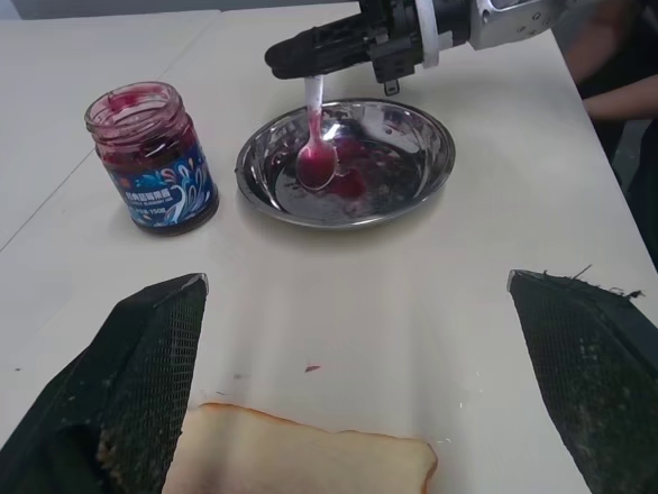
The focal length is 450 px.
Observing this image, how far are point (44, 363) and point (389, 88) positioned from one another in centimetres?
30.9

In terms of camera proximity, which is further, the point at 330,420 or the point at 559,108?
the point at 559,108

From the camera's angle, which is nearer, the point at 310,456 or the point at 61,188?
the point at 310,456

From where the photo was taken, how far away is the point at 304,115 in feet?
1.051

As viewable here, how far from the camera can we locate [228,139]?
0.355 m

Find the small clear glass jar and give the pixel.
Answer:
(153, 157)

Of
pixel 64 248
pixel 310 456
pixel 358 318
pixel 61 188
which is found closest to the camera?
pixel 310 456

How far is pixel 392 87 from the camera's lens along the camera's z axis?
0.367 m

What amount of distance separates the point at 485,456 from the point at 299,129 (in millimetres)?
240

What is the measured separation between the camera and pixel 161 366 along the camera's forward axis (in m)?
0.074

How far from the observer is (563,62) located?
0.398 metres

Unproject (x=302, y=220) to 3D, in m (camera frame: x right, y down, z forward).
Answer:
(-0.015, -0.015, 0.248)

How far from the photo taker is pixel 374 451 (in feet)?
0.546

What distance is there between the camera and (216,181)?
12.53 inches

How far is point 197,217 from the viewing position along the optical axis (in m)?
0.277

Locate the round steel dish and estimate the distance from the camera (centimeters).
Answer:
[430, 145], 28.9 centimeters

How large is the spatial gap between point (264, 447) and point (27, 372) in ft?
0.447

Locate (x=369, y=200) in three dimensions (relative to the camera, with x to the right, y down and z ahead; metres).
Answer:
(0.026, -0.030, 0.285)

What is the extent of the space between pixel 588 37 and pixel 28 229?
1.008m
